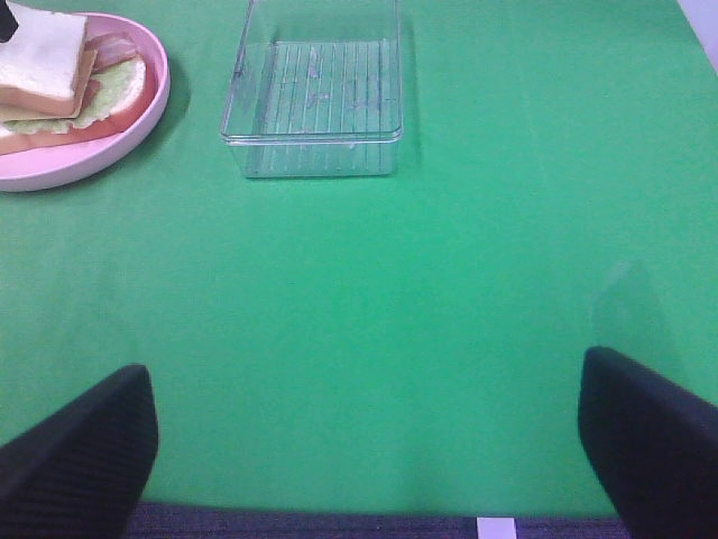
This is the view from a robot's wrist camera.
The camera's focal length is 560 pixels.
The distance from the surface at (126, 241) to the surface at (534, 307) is 28.8 centimetres.
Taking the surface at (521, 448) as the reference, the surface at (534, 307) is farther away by 4.8 centimetres.
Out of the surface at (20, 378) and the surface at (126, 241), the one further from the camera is the surface at (126, 241).
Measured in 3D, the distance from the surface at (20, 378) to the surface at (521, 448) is 30.3 centimetres.
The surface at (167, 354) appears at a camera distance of 35.6 centimetres.
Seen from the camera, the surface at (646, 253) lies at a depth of 38.1 centimetres.
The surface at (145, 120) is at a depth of 44.9 centimetres.
